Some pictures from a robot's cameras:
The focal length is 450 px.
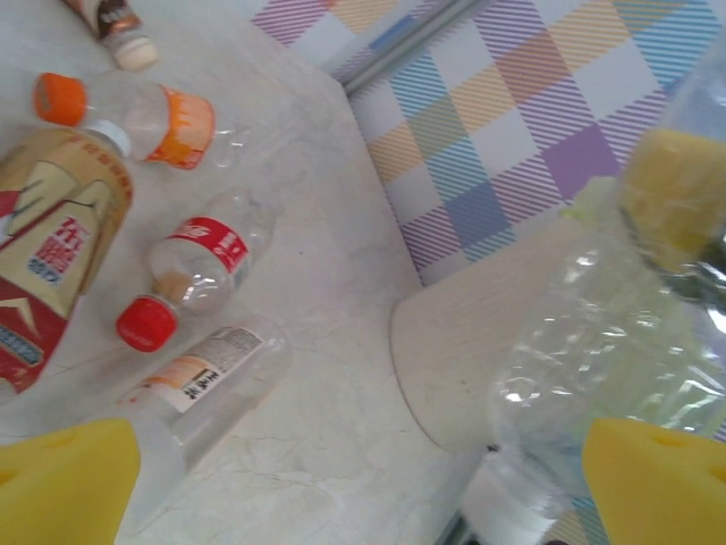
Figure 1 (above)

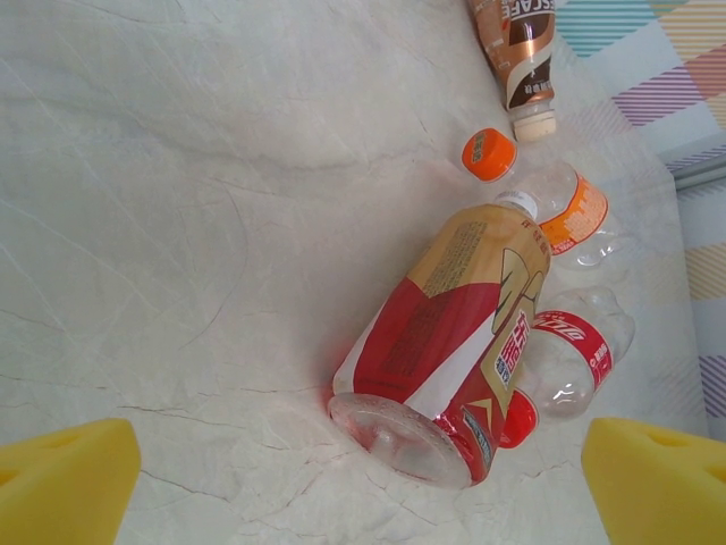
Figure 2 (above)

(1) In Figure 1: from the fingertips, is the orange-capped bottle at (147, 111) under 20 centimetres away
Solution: No
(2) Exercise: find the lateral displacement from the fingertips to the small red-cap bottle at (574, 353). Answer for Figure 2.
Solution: Right: 12.7 centimetres
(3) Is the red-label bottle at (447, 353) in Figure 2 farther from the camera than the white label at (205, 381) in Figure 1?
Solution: No
